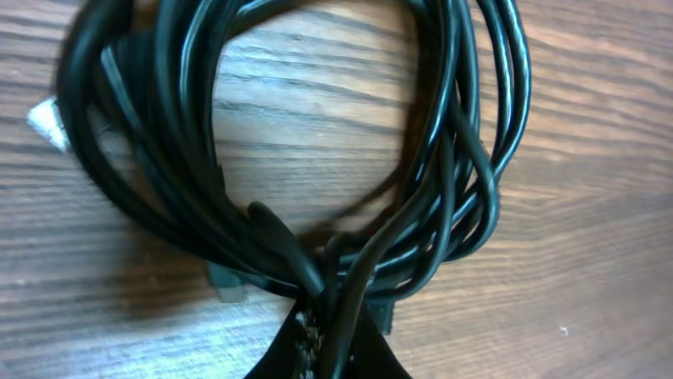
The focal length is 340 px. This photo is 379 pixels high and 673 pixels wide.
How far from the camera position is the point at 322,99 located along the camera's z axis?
10.9 centimetres

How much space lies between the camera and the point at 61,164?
86 millimetres

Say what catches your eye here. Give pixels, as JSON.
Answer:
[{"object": "thin black cables", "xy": [469, 158]}]

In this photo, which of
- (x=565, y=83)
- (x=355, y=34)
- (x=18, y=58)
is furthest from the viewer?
(x=565, y=83)

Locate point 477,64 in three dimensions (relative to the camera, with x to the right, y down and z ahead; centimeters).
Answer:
(4.9, -4.4, 11.9)

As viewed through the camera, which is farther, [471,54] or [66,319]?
[471,54]

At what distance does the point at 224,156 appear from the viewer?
0.100m

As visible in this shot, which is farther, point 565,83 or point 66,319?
point 565,83

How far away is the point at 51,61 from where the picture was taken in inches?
3.24

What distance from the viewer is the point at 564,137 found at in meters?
0.155

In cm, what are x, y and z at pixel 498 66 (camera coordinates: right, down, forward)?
(5.9, -4.5, 12.5)

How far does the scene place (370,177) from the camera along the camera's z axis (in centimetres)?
12.0

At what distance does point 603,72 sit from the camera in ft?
0.521

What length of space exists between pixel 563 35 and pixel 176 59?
0.505 feet

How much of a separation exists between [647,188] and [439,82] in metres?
0.156

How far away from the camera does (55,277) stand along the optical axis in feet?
0.290

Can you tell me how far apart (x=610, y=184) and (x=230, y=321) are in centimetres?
19.0

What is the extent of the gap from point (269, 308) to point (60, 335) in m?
0.056
